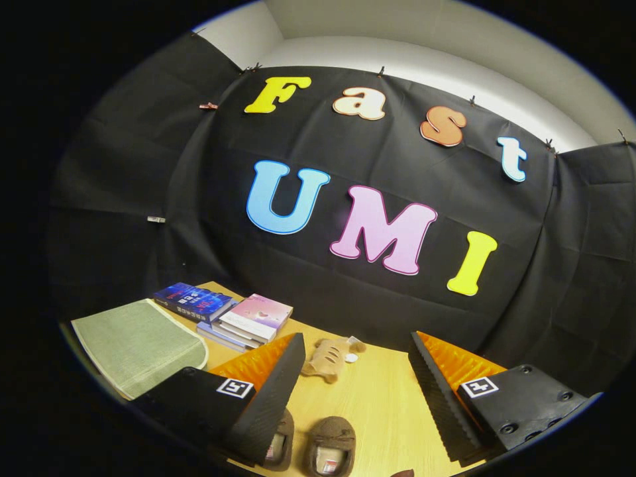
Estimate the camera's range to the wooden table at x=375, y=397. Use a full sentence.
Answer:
From where the picture was taken, the wooden table at x=375, y=397 is about 39.6 centimeters away.
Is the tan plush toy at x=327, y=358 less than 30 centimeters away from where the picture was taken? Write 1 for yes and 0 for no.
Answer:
0
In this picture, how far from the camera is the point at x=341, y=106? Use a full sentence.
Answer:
By my estimate, the point at x=341, y=106 is 81.9 centimeters from the camera.
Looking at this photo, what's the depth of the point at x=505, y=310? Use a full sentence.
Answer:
The camera sees the point at x=505, y=310 at a depth of 67.4 centimeters.
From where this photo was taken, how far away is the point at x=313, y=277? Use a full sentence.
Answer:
The point at x=313, y=277 appears at a camera distance of 86.4 centimeters.
